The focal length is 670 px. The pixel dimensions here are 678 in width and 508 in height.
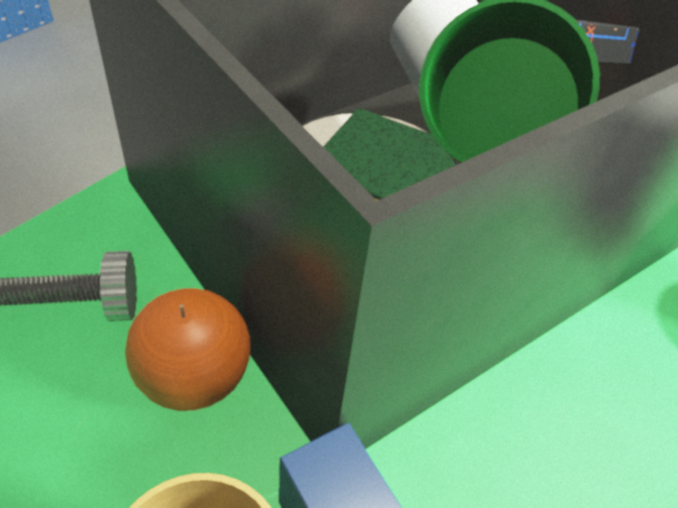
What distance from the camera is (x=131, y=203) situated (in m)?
0.542

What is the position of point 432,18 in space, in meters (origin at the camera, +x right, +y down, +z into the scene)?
(0.063, -0.158, 0.447)

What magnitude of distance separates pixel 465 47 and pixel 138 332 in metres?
0.256

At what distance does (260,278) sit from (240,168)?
7.0 cm

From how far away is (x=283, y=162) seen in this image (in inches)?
11.17

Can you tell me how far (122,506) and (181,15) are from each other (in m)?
0.273

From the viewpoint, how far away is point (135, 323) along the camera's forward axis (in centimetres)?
39.7

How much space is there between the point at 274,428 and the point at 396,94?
1.230 feet

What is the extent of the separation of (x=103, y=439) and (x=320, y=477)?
0.502 ft

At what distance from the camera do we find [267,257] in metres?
0.347

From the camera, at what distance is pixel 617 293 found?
1.701ft

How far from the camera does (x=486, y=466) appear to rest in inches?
16.43

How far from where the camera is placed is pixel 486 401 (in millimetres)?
447

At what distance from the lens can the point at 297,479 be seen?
33.7 centimetres

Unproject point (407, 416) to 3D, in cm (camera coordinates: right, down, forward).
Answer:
(4.3, 10.4, 42.3)

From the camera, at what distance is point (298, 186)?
28.1 cm

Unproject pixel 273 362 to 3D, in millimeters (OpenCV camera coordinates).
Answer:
(-41, 68, 415)

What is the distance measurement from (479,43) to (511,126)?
0.054m
